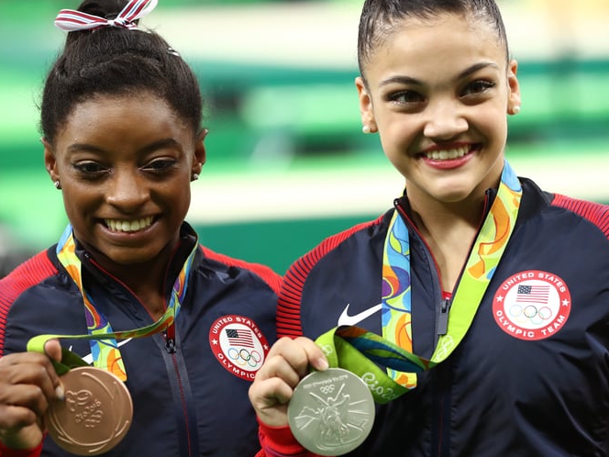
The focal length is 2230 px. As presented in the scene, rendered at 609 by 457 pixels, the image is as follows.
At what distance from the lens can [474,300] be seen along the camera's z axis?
4723 mm

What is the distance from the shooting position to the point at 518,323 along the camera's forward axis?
4688 mm

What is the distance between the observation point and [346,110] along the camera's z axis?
13.1 meters

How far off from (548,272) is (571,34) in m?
8.63

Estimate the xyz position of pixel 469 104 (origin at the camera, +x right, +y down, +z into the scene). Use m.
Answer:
(0.35, -0.27, 4.77)

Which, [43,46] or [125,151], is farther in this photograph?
[43,46]

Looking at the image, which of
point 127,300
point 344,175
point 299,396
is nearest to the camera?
point 299,396

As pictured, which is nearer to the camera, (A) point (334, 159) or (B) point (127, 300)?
(B) point (127, 300)

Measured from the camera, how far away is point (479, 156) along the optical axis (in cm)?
483

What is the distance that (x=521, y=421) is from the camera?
4.56 m

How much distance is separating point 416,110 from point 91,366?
907 mm

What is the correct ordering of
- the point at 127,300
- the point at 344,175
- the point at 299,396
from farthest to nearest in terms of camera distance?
the point at 344,175 → the point at 127,300 → the point at 299,396

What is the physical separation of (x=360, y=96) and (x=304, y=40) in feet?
26.4

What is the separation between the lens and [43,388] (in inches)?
167

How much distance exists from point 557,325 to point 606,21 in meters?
8.82

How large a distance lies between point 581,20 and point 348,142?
1.56 meters

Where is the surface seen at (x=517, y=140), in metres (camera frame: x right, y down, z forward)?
(1.25, -0.51, 13.05)

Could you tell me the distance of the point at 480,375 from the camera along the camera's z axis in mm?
4641

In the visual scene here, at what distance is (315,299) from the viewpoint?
515cm

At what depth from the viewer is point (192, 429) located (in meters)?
4.84

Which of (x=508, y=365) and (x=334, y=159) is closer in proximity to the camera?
(x=508, y=365)

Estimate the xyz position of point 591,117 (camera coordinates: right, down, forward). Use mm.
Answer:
(1687, -656, 13119)

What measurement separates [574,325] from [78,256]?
3.87ft
